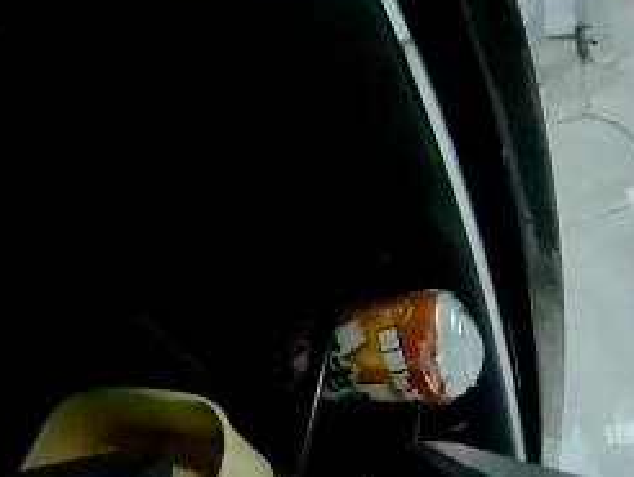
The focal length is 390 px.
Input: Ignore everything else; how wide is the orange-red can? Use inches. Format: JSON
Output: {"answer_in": 2.2}
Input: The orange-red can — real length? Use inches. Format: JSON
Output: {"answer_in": 3.2}
